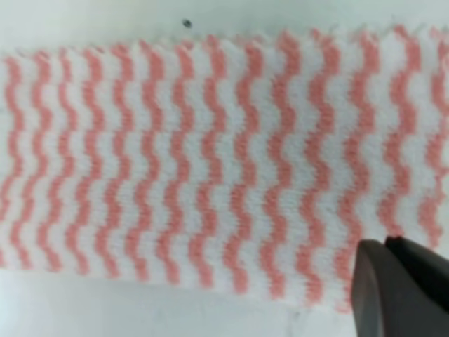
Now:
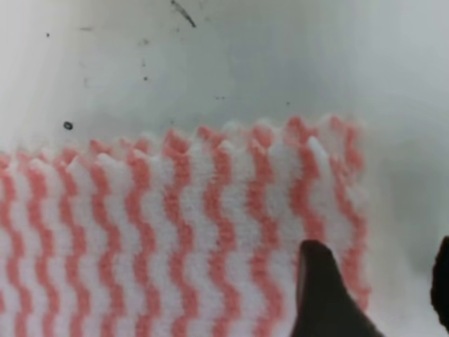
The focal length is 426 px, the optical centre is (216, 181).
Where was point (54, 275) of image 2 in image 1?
[159, 147]
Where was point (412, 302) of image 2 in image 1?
out of view
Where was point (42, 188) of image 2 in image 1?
[160, 71]
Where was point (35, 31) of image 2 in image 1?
out of view
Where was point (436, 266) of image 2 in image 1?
out of view
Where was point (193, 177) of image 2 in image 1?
[302, 68]
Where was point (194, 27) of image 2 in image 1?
out of view
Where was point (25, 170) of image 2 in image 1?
[146, 54]
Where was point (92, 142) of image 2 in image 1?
[209, 36]
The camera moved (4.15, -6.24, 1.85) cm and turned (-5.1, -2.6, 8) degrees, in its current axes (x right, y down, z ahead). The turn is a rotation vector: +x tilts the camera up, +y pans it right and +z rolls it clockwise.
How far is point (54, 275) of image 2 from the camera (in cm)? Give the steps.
Match in image 1: (159, 147)
Lens distortion: small
With the camera's turn undone = (159, 147) rotated by (5.1, 2.6, -8) degrees = (171, 116)
Shift in y = 116 − 275 = -159 px
Pixels from centre = 116 − 181 = -65 px
Depth = (focal length × move down − pixels from centre × move ahead) ÷ shift = (426 × (-6.24) − (-65) × 1.85) ÷ (-159) = (-2658.24 − (-120.25)) ÷ (-159) = -2537.99 ÷ (-159) = 16.0 cm
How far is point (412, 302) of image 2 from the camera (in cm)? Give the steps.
Match in image 1: out of view, so can't triangulate
Depth by eye ≈ 12.7 cm
